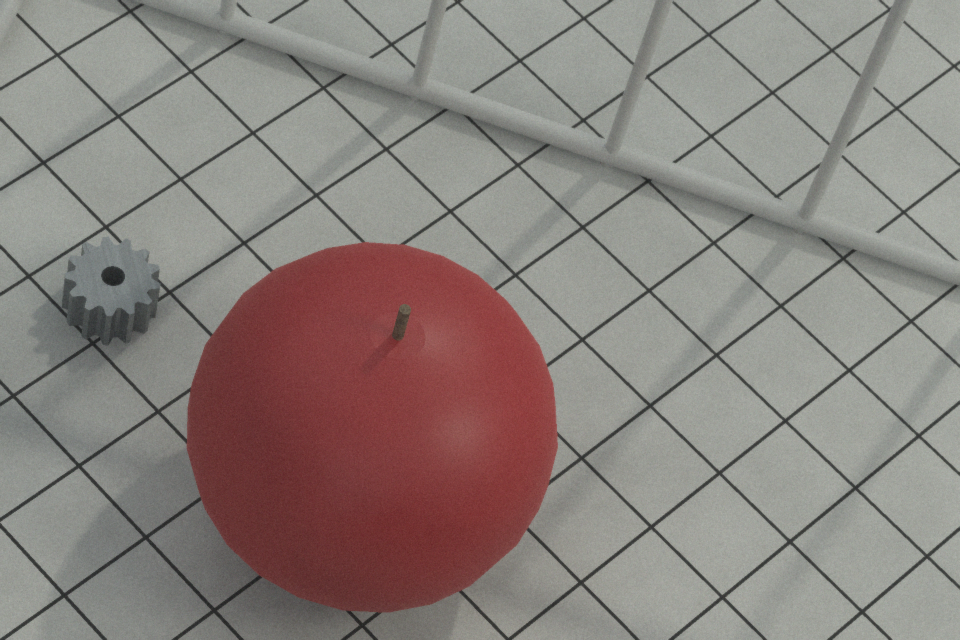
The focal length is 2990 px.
What's the distance to the gear at (111, 290) from the camera position?
The estimated depth of the gear at (111, 290) from the camera is 696 mm.
What's the z-distance of the spot at (503, 123) from the camera?
The distance between the camera and the spot at (503, 123) comes out to 753 mm.
What is the distance between the spot at (298, 406) and the gear at (111, 290), measured point to point?
The spot at (298, 406) and the gear at (111, 290) are 92 mm apart.
Depth comparison between the spot at (897, 108) and the spot at (298, 406): which is farther?
Of the pair the spot at (897, 108) and the spot at (298, 406), the one farther out is the spot at (897, 108).
Between the spot at (416, 481) and the spot at (503, 123), what's the distance?
Measured in 3D, the distance from the spot at (416, 481) to the spot at (503, 123) is 157 mm.
How far does the camera sit from the spot at (700, 571)?
The photo places the spot at (700, 571) at a depth of 697 mm.
